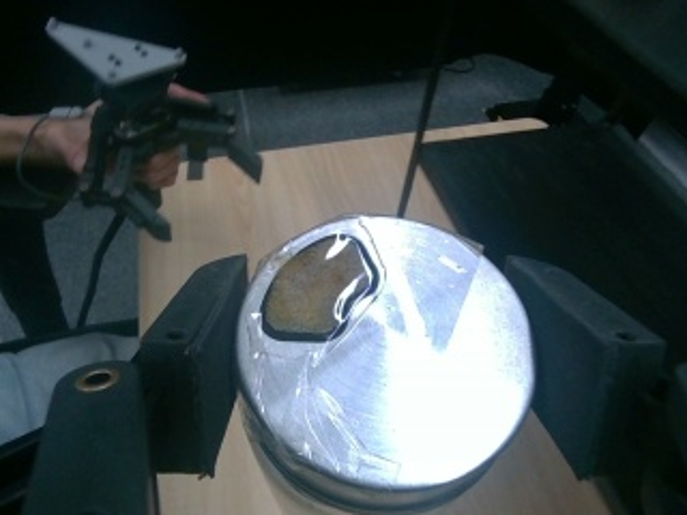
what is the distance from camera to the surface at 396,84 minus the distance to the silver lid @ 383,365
Approx. 1.731 m.
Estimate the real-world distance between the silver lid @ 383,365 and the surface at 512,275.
Approx. 0.037 m.
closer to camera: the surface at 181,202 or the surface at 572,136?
The surface at 572,136.
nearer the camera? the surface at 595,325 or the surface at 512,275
The surface at 595,325.
